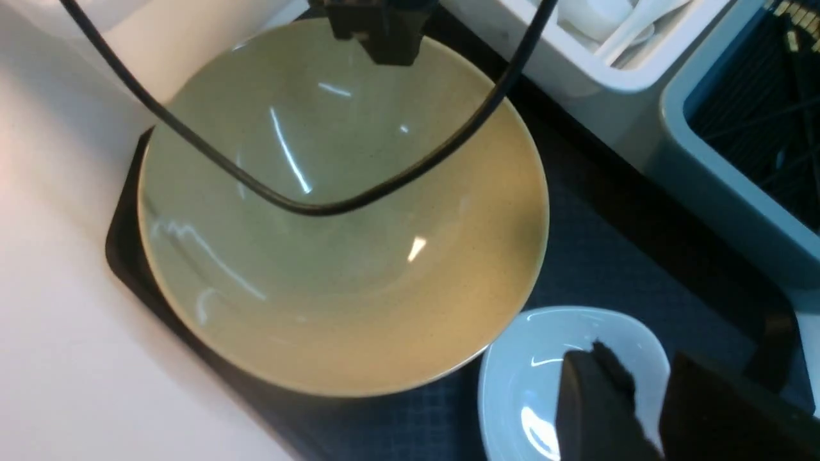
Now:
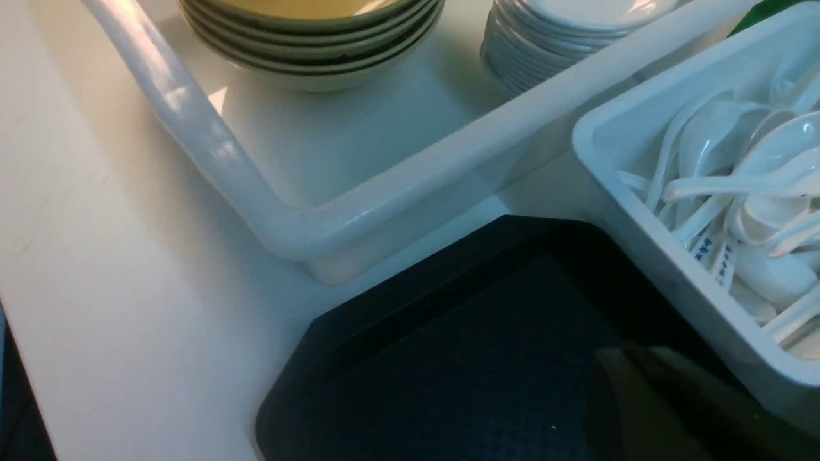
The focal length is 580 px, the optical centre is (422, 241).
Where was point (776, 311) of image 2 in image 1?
[599, 44]
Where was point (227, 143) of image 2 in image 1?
out of view
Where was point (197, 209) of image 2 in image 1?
out of view
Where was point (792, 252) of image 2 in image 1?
out of view
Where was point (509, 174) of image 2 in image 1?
out of view
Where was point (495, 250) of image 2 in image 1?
hidden
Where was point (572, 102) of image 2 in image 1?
out of view
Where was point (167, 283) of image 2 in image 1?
out of view
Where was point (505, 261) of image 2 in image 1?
hidden
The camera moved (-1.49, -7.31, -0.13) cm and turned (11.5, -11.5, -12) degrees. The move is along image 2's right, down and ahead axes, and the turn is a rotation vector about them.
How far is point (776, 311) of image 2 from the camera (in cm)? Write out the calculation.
In image 1: (599, 44)
Lens distortion: small
Without the rotation = (599, 44) rotated by (-11.5, 11.5, 12) degrees = (753, 210)
Shift in y = 210 - 311 = -101 px
Pixels from centre = 210 - 241 = -31 px
Depth = (focal length * move down - pixels from centre * move ahead) / shift = (580 * (-7.31) - (-31) * (-0.13)) / (-101) = (-4239.8 - 4.03) / (-101) = -4243.83 / (-101) = 42.0 cm
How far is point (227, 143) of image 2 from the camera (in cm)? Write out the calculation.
In image 1: out of view, so can't triangulate
Depth by eye ~ 34.2 cm
